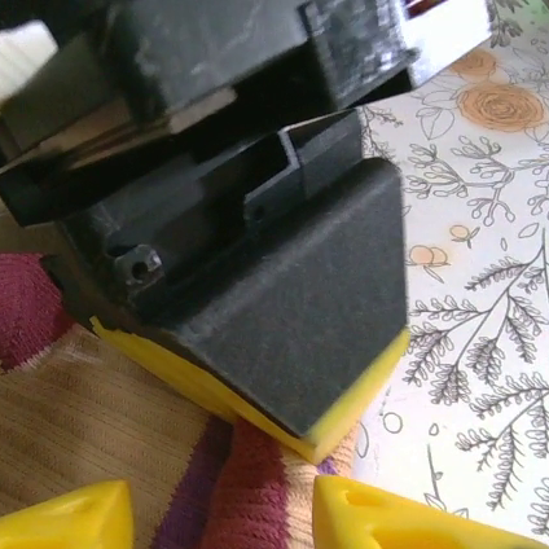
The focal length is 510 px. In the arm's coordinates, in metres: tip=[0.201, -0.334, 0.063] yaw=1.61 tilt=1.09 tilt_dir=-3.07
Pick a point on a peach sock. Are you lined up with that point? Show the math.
Peach sock: at (35, 413)
Going straight down, the gripper lands at: (224, 524)
Gap right in the image ≈ -0.057 m
Gap up in the image ≈ 0.037 m
Image right, in the arm's axes = (cos(yaw), sin(yaw)) = (cos(1.61), sin(1.61)) = (-0.039, 0.999)
Image up, in the arm's axes = (-sin(yaw), cos(yaw)) = (-0.999, -0.039)
Move = gap right * image right + gap up * image up = -0.057 * (-0.039, 0.999) + 0.037 * (-0.999, -0.039) = (-0.035, -0.058) m
Goal = tip + move = (0.201, -0.334) + (-0.035, -0.058) = (0.166, -0.392) m
Length of the move = sqrt((-0.035)^2 + (-0.058)^2) = 0.068 m
Lined up (within 0.02 m)? 0.068 >= 0.02, so no
